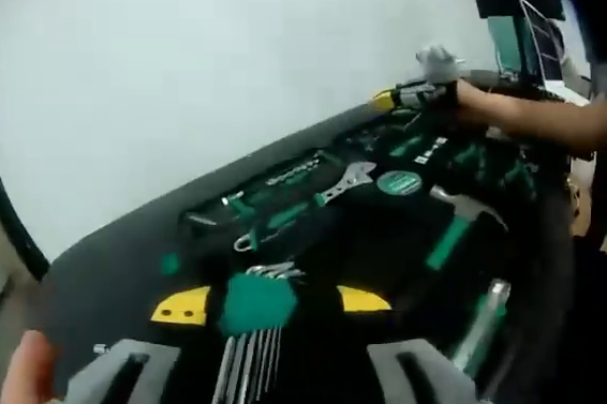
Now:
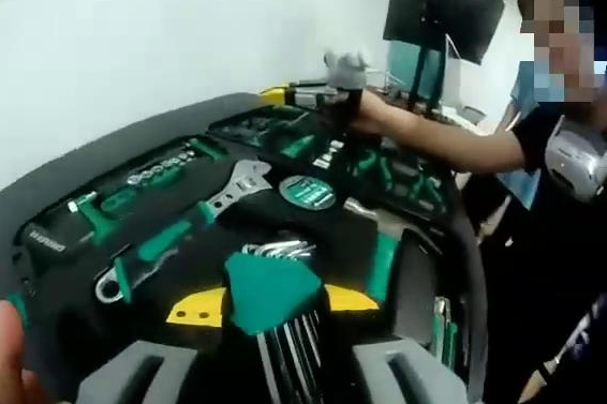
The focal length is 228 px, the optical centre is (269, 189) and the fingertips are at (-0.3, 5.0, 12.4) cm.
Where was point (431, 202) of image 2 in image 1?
[521, 187]
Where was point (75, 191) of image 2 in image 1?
[227, 191]
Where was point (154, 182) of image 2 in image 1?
[287, 183]
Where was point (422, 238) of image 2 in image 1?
[497, 220]
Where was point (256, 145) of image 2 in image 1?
[369, 149]
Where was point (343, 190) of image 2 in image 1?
[429, 179]
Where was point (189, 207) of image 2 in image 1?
[308, 197]
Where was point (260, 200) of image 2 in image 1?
[360, 191]
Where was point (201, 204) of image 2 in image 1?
[317, 195]
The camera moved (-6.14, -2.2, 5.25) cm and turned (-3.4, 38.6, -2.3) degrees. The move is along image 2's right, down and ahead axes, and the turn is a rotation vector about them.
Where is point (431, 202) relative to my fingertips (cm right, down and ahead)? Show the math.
In image 1: (521, 187)
Lens distortion: too large to triangulate
Estimated depth ≈ 22.7 cm
Right of the camera ≈ 19.8 cm
Down from the camera ≈ 1.6 cm
From the fingertips = (right, down, depth) − fingertips = (19.8, 1.6, 22.7) − (-0.3, 5.0, 12.4) = (20.1, -3.4, 10.3) cm
Is that point where the fingertips would close? no
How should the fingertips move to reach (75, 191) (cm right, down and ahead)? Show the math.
In image 1: (227, 191)
Lens distortion: too large to triangulate
Estimated depth ≈ 17.0 cm
Right of the camera ≈ -19.8 cm
Down from the camera ≈ 0.2 cm
From the fingertips = (right, down, depth) − fingertips = (-19.8, 0.2, 17.0) − (-0.3, 5.0, 12.4) = (-19.5, -4.8, 4.6) cm
Is that point where the fingertips would close? no
